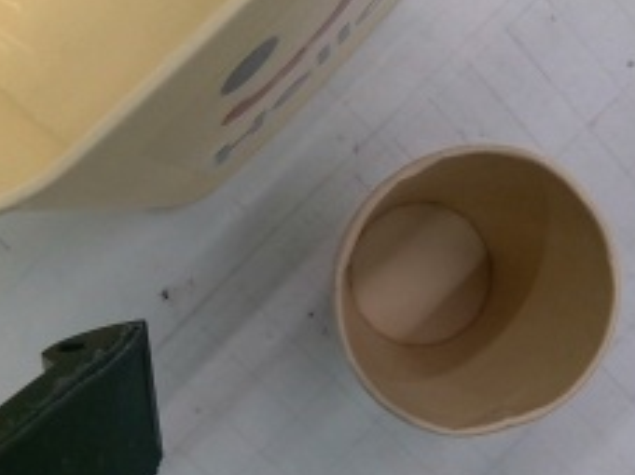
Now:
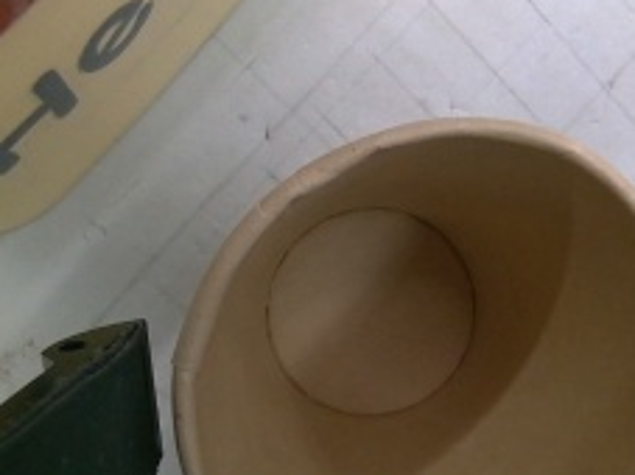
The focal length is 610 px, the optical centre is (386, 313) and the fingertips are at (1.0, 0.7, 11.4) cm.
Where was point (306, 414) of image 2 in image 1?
[375, 337]
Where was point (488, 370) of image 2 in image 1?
[495, 317]
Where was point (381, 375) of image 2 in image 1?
[425, 319]
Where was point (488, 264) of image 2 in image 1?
[501, 242]
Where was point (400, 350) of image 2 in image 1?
[438, 302]
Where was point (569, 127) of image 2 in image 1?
[562, 152]
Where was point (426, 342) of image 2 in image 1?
[456, 297]
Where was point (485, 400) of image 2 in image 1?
[494, 333]
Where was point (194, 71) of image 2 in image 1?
[311, 105]
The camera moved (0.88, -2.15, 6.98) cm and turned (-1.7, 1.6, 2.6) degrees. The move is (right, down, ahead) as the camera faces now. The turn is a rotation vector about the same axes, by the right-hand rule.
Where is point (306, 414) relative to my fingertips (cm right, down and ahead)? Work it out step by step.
In image 1: (375, 337)
Lens distortion: small
Without the rotation = (375, 337) rotated by (1.7, -1.6, -2.6) degrees = (359, 320)
Parallax in y = 320 − 414 = -94 px
Pixels from centre = 320 − 313 = 7 px
Depth = (focal length × move down − pixels from centre × move ahead) ÷ parallax = (610 × (-2.15) − 7 × 6.98) ÷ (-94) = (-1311.5 − 48.86) ÷ (-94) = -1360.36 ÷ (-94) = 14.5 cm
Right of the camera = (x − centre x) × depth ÷ focal length = (306 − 386) × 14.5 ÷ 610 = -1.9 cm
Down from the camera = (y − centre y) × depth ÷ focal length = (414 − 313) × 14.5 ÷ 610 = 2.4 cm
From the fingertips = (right, down, depth) − fingertips = (-1.9, 2.4, 14.5) − (1.0, 0.7, 11.4) = (-2.9, 1.7, 3.1) cm
Between the fingers? no
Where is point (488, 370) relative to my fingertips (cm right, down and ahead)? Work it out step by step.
In image 1: (495, 317)
Lens distortion: small
Without the rotation = (495, 317) rotated by (1.7, -1.6, -2.6) degrees = (477, 294)
Parallax in y = 294 − 370 = -76 px
Pixels from centre = 294 − 313 = -19 px
Depth = (focal length × move down − pixels from centre × move ahead) ÷ parallax = (610 × (-2.15) − (-19) × 6.98) ÷ (-76) = (-1311.5 − (-132.62)) ÷ (-76) = -1178.88 ÷ (-76) = 15.5 cm
Right of the camera = (x − centre x) × depth ÷ focal length = (488 − 386) × 15.5 ÷ 610 = 2.6 cm
Down from the camera = (y − centre y) × depth ÷ focal length = (370 − 313) × 15.5 ÷ 610 = 1.4 cm
From the fingertips = (right, down, depth) − fingertips = (2.6, 1.4, 15.5) − (1.0, 0.7, 11.4) = (1.6, 0.7, 4.1) cm
Between the fingers? no
